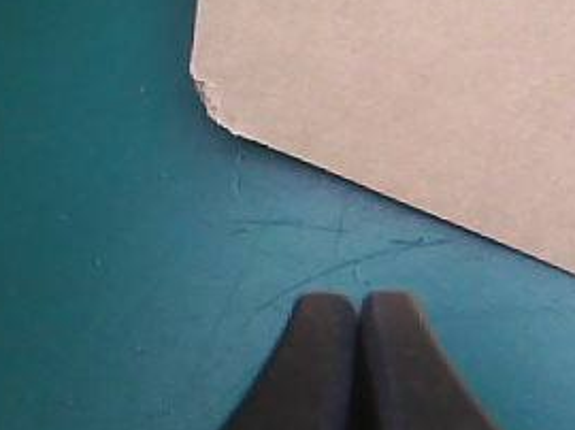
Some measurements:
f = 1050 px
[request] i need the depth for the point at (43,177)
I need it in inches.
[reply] 10.5
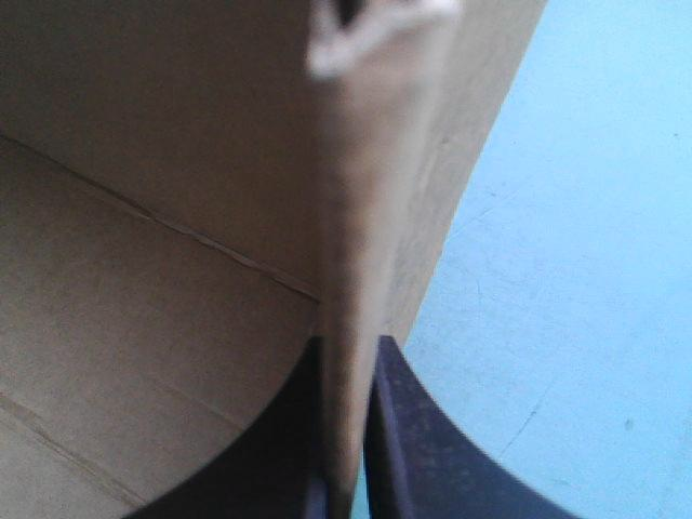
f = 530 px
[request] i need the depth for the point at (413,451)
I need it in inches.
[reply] 3.0
